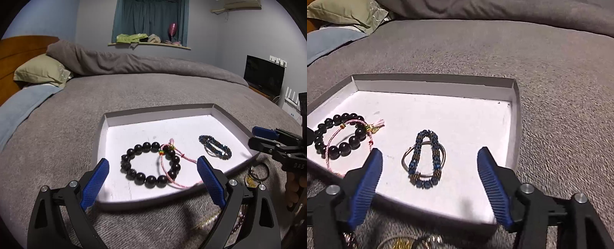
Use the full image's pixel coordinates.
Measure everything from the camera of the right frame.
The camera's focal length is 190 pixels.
Estimate the distance from the camera to the point at column 405, row 66. -> 383 mm
what is distance of the point at column 483, row 83 to the camera -> 257 mm
What's the camera's distance to the point at column 364, row 60? -> 459 mm
Is the point at column 524, row 177 nearer to the camera than the point at column 584, row 110, or the other way round? -> the point at column 524, row 177
Please tell me the depth of the point at column 558, row 134 as seen from the camera. -> 206 mm
